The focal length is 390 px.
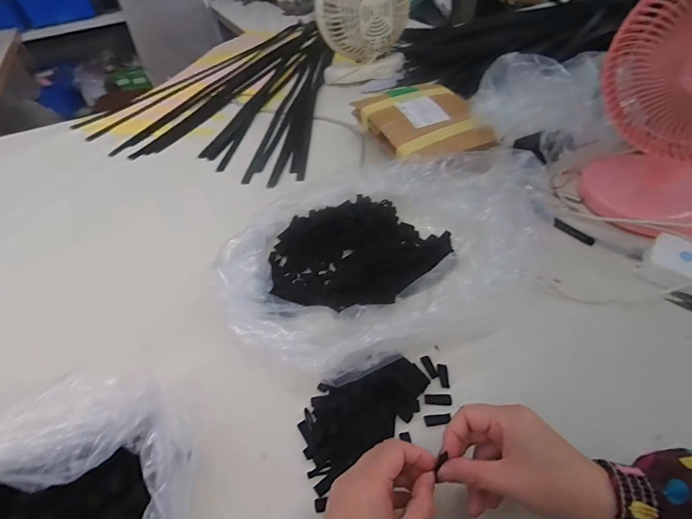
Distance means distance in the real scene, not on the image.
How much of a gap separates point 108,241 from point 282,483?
1.647 ft

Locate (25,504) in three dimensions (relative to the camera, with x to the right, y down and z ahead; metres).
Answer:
(-0.262, 0.201, 0.320)

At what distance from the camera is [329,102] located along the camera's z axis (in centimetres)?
92.3

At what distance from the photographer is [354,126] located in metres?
0.834

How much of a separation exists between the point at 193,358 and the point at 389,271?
0.827ft

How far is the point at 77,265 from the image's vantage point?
0.615 metres

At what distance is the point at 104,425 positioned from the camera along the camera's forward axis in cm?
32.0

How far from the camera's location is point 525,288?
0.470 metres

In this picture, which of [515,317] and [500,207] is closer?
[515,317]

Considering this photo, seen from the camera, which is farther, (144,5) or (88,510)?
(144,5)

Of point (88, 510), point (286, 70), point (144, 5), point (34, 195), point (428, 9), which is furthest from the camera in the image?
point (144, 5)

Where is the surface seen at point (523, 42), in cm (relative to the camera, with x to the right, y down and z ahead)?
(47.6, -58.3, 105.0)

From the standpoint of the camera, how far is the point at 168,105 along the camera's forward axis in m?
0.951

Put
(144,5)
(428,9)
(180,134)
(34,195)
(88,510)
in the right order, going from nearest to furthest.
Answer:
(88,510) < (34,195) < (180,134) < (428,9) < (144,5)

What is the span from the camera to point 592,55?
79.5 cm

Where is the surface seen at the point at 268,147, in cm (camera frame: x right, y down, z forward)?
(-15.7, -22.5, 79.0)

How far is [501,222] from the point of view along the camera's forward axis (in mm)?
519

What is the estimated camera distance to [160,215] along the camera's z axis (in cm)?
67.8

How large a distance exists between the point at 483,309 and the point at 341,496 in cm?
25.5

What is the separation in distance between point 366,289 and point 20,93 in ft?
5.963

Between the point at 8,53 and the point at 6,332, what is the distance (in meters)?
1.511

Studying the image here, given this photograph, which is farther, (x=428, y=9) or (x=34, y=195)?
(x=428, y=9)

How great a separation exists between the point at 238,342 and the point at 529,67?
0.582m
